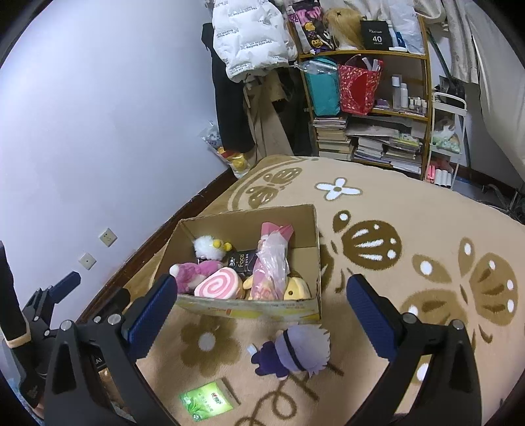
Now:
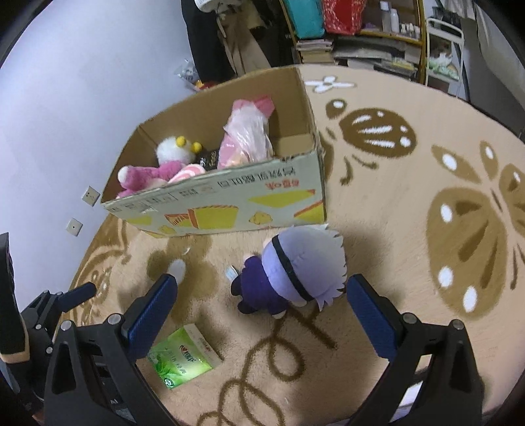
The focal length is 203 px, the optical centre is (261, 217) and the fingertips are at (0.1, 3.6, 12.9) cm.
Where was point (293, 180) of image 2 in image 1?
[301, 306]
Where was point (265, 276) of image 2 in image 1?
[276, 355]
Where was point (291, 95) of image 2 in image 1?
[307, 223]
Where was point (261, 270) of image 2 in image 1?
[274, 351]
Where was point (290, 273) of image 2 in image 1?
[293, 356]
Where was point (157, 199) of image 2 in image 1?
[208, 301]
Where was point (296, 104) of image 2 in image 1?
[310, 230]
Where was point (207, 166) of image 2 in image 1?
[237, 266]
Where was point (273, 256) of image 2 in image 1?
[283, 345]
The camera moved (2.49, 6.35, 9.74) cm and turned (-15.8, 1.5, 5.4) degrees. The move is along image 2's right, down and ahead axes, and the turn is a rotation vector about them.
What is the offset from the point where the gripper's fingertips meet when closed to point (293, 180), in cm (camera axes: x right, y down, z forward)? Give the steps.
In image 1: (301, 306)
Lens distortion: too large to triangulate
Estimated depth ≈ 14.2 cm
Right of the camera = (x - centre x) × depth / focal length = (293 - 261) × 14.2 / 203 = 2.2 cm
Down from the camera = (y - centre y) × depth / focal length = (180 - 217) × 14.2 / 203 = -2.6 cm
From the fingertips = (right, down, depth) - fingertips = (2.2, -2.6, 14.2) - (0.1, 3.6, 12.9) = (2.1, -6.2, 1.3) cm
Would the fingertips close on that exact spot? no
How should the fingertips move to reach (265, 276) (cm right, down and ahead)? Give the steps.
In image 1: (276, 355)
Lens distortion: too large to triangulate
Estimated depth ≈ 16.7 cm
Right of the camera = (x - centre x) × depth / focal length = (265 - 261) × 16.7 / 203 = 0.3 cm
Down from the camera = (y - centre y) × depth / focal length = (276 - 217) × 16.7 / 203 = 4.9 cm
From the fingertips = (right, down, depth) - fingertips = (0.3, 4.9, 16.7) - (0.1, 3.6, 12.9) = (0.2, 1.3, 3.8) cm
Would the fingertips close on that exact spot? no
